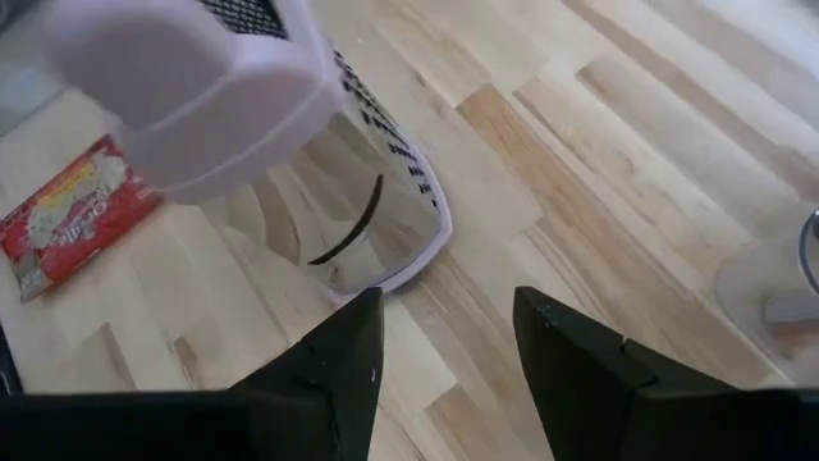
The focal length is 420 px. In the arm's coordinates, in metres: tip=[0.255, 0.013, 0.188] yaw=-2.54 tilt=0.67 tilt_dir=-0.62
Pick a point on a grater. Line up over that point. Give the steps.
Grater: at (256, 115)
Going straight down, the gripper lands at: (503, 329)
Offset right in the picture: about -0.063 m
Offset up in the picture: about 0.059 m
Picture right, in the arm's axes = (cos(yaw), sin(yaw)) = (cos(-2.54), sin(-2.54)) = (-0.824, -0.566)
Picture up, in the arm's axes = (-sin(yaw), cos(yaw)) = (0.566, -0.824)
Move = offset right * picture right + offset up * picture up = -0.063 * (-0.824, -0.566) + 0.059 * (0.566, -0.824) = (0.085, -0.013) m
Target = tip + move = (0.255, 0.013) + (0.085, -0.013) = (0.340, 0.000) m
Distance to move = sqrt(0.085^2 + (-0.013)^2) = 0.086 m
Lined up already (within 0.02 m)? 0.086 >= 0.02, so no
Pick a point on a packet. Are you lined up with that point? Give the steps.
Packet: at (71, 210)
Going straight down, the gripper lands at: (503, 329)
Offset right in the picture: about -0.384 m
Offset up in the picture: about 0.105 m
Picture right, in the arm's axes = (cos(yaw), sin(yaw)) = (cos(-2.54), sin(-2.54)) = (-0.824, -0.566)
Picture up, in the arm's axes = (-sin(yaw), cos(yaw)) = (0.566, -0.824)
Move = offset right * picture right + offset up * picture up = -0.384 * (-0.824, -0.566) + 0.105 * (0.566, -0.824) = (0.376, 0.131) m
Target = tip + move = (0.255, 0.013) + (0.376, 0.131) = (0.631, 0.144) m
Distance to move = sqrt(0.376^2 + 0.131^2) = 0.398 m
Lined up (within 0.02 m)? 0.398 >= 0.02, so no
